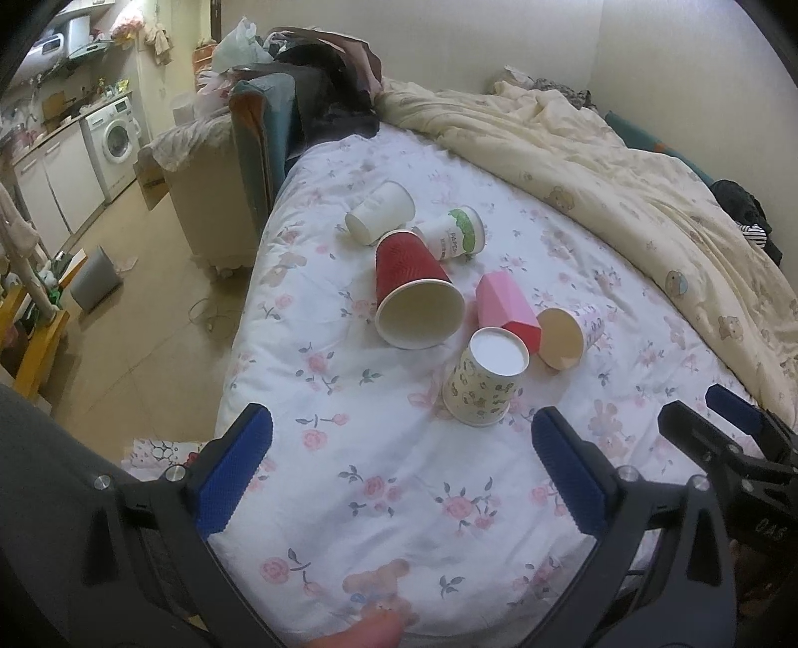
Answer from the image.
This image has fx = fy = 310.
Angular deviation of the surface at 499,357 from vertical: 84°
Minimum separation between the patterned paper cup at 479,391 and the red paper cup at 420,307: 3.6 cm
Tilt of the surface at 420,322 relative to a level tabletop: 78°
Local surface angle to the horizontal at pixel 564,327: 86°
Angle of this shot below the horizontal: 50°
